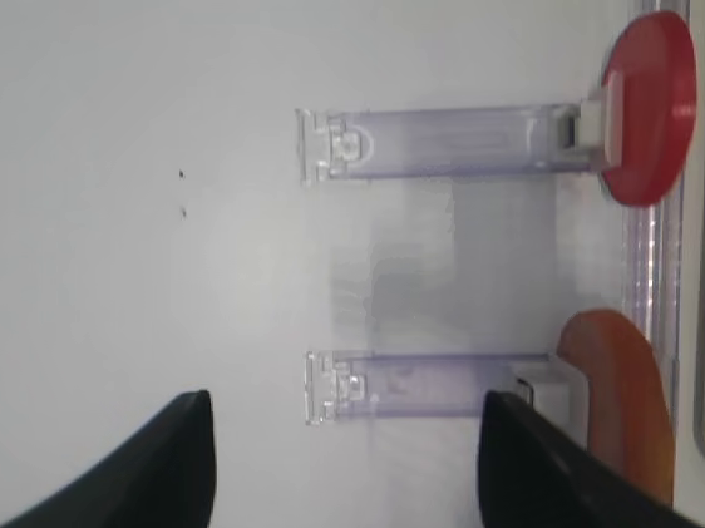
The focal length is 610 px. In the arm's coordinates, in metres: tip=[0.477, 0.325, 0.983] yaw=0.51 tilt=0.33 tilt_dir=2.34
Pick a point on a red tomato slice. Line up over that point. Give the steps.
Red tomato slice: pixel (649, 105)
Going straight down, the gripper lands at: (373, 302)
Gap right in the image: about 0.113 m
Gap up in the image: about 0.087 m
Image right, in the arm's axes = (cos(yaw), sin(yaw)) = (cos(0.51), sin(0.51)) = (0.873, 0.488)
Image up, in the arm's axes = (-sin(yaw), cos(yaw)) = (-0.488, 0.873)
Move = gap right * image right + gap up * image up = 0.113 * (0.873, 0.488) + 0.087 * (-0.488, 0.873) = (0.056, 0.131) m
Goal = tip + move = (0.477, 0.325) + (0.056, 0.131) = (0.533, 0.456) m
Distance to move = sqrt(0.056^2 + 0.131^2) = 0.142 m
Lined up before moving (within 0.02 m)? 0.142 >= 0.02, so no
